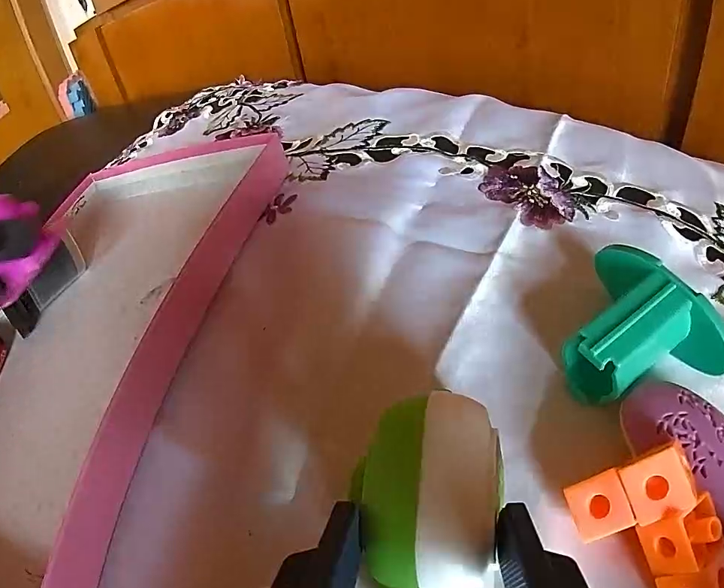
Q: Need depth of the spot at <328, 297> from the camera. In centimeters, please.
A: Depth: 21.8 cm.
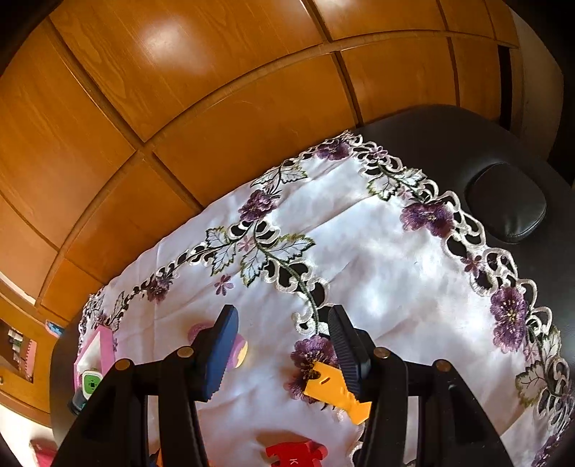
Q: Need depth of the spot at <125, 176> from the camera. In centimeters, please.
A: Depth: 32.9 cm.
